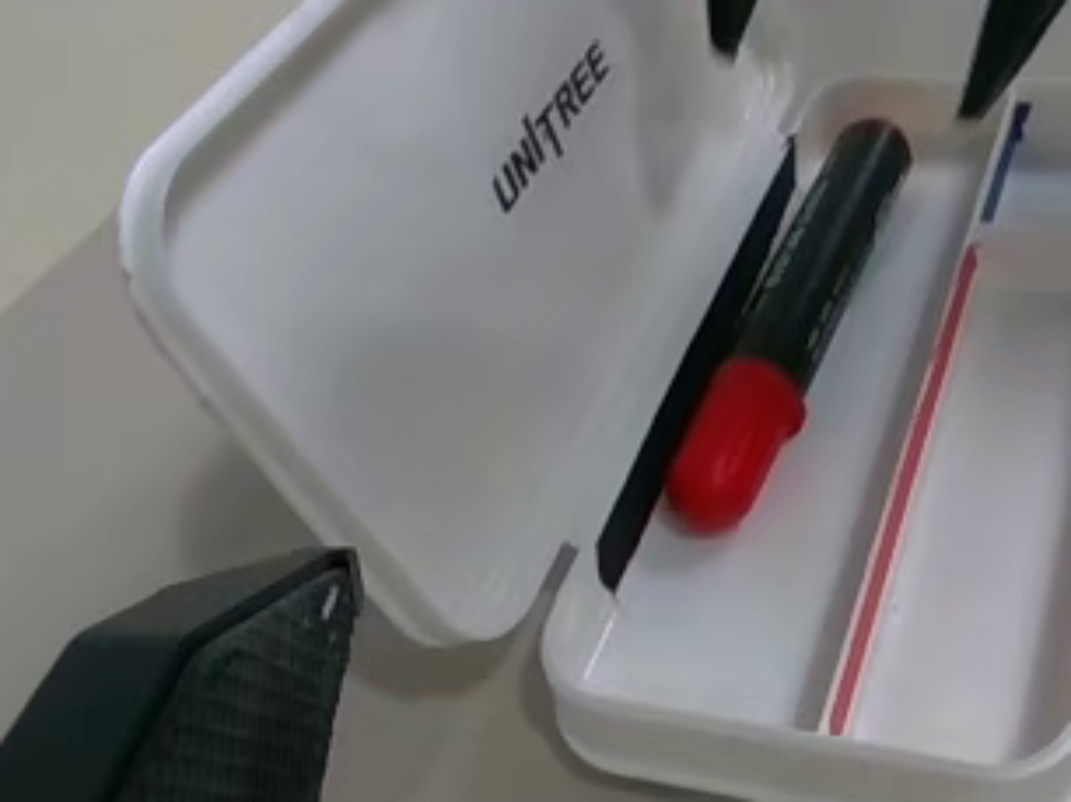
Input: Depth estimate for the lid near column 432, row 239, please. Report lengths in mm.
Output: Depth: 210 mm.
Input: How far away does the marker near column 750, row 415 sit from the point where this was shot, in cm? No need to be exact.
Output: Maybe 25 cm.
